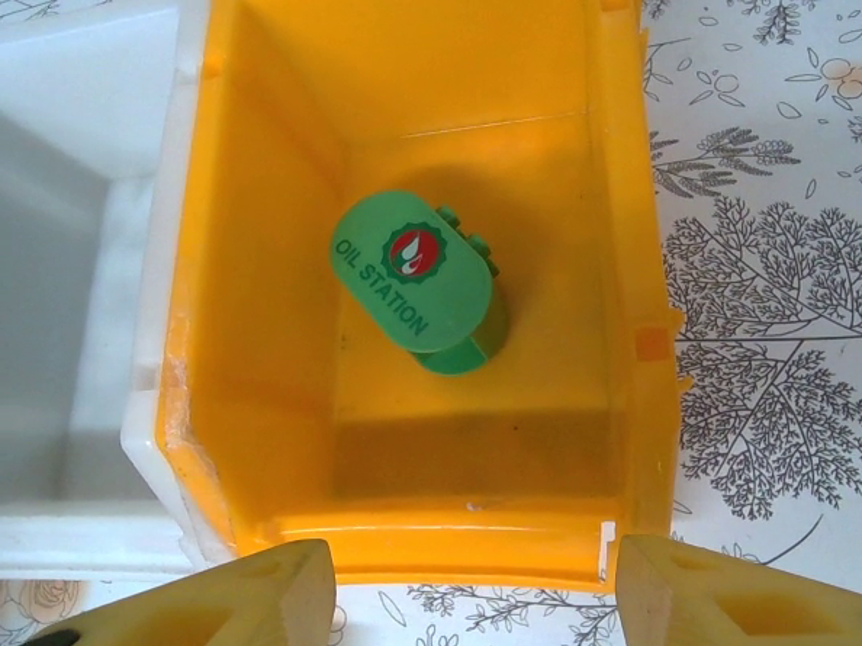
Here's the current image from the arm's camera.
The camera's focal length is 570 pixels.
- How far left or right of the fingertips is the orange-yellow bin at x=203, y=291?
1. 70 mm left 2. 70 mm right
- 1. 70 mm left
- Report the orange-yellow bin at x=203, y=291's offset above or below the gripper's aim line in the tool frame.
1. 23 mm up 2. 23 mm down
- 1. 23 mm up
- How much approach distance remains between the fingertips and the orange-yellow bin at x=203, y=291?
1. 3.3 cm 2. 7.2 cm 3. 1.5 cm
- 2. 7.2 cm
